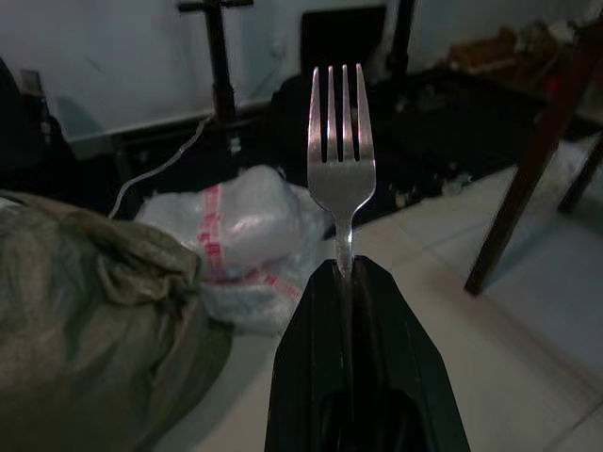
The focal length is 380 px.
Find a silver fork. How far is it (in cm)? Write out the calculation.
Location: (340, 183)
Edges: (308, 181), (375, 178)
Apparent size = √((375 − 308)² + (181 − 178)²) = 67 px
True size ≈ 2.1 cm
Depth = focal length × true size ÷ apparent size = 380 × 2.1 ÷ 67 = 11.9 cm
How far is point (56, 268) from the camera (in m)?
0.565
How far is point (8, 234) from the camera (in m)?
0.573
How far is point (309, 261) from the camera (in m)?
1.082
